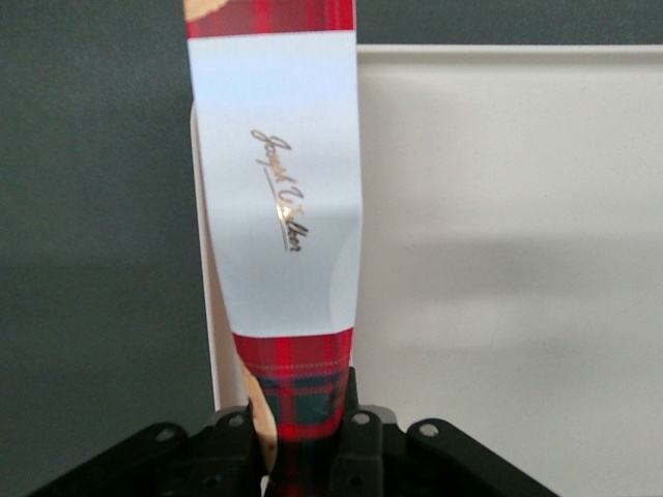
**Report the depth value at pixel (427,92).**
about 186mm

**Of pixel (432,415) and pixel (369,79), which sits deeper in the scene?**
pixel (432,415)

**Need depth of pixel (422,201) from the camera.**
about 196mm

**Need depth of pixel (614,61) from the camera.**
about 185mm

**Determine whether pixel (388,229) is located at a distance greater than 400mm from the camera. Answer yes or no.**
no

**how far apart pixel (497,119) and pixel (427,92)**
about 36mm

